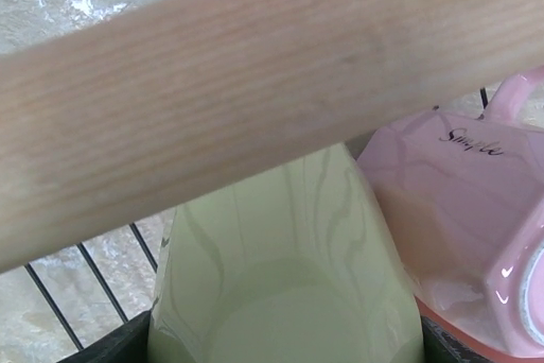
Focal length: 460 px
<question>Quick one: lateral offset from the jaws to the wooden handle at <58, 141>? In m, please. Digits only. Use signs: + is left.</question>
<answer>+0.014</answer>
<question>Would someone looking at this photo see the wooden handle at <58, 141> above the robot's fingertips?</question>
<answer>yes</answer>
